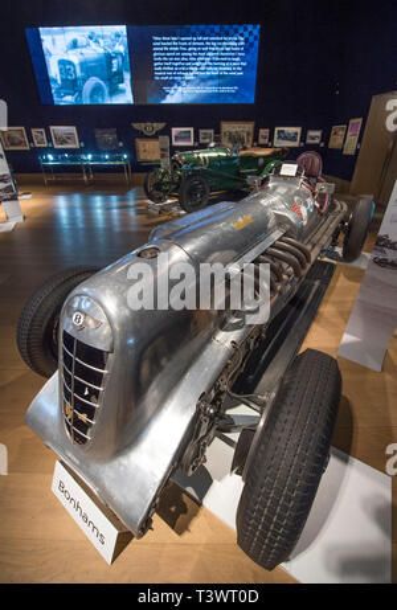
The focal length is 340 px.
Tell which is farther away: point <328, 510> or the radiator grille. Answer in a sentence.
Point <328, 510> is more distant.
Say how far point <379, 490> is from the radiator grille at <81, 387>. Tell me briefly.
Around 165 centimetres.
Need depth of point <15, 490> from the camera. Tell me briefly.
Roughly 188 centimetres from the viewpoint.
